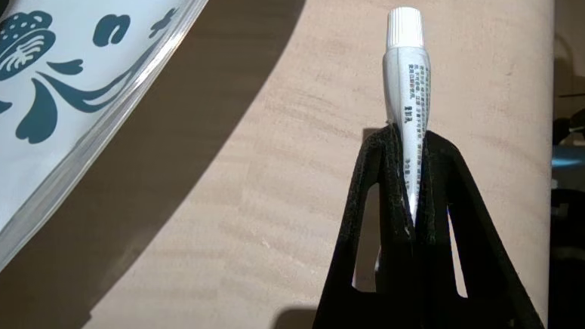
What's the as-the-crow-flies distance from the spot at (267,244) to the spot at (238,31) in cm? Use a full sentence. As the crow flies, the spot at (267,244) to the spot at (238,31) is 9.4 cm.
What's the as-the-crow-flies distance from the spot at (517,237) to the spot at (432,178) in cm? Use a full sentence. As the crow flies, the spot at (517,237) to the spot at (432,178) is 10.3 cm.
What's the as-the-crow-flies distance from the spot at (60,294) to the spot at (134,204) in cm? Use a full sentence. As the crow flies, the spot at (60,294) to the spot at (134,204) is 3.8 cm.
